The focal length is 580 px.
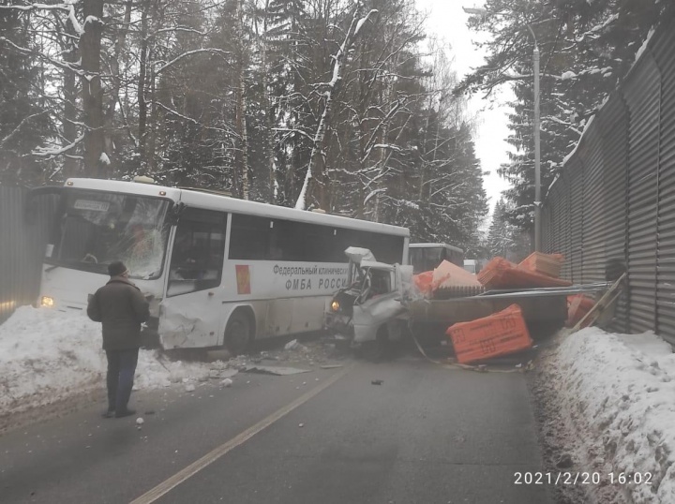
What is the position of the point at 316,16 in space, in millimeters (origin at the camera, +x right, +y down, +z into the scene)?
(-875, -9783, 24250)

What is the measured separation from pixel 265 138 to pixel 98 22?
15.0m

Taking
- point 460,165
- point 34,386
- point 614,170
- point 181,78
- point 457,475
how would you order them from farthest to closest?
point 460,165 > point 181,78 > point 614,170 > point 34,386 > point 457,475

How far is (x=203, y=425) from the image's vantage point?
651 cm

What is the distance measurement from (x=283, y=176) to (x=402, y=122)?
23.3 feet

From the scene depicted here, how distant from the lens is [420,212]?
118ft

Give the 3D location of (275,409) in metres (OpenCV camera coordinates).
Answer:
(-0.78, 1.97, 7.29)

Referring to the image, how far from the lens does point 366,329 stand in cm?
1123

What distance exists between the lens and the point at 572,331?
9.71 m

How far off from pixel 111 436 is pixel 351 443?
2526mm

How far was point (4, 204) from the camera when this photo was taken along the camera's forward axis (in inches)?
456

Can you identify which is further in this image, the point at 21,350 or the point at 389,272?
the point at 389,272

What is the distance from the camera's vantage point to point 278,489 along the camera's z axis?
4.56 metres

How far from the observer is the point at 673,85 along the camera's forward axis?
6.95m

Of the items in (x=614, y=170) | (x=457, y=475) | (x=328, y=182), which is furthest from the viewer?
(x=328, y=182)

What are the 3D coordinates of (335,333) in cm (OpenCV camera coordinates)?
(-5, 170, 1210)

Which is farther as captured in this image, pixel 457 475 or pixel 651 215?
pixel 651 215

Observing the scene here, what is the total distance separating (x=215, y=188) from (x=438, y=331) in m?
19.3

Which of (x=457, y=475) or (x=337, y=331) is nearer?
(x=457, y=475)

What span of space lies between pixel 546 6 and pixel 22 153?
66.9ft

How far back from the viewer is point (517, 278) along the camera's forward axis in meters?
11.8

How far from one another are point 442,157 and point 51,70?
25.8 m

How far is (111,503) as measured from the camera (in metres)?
4.29
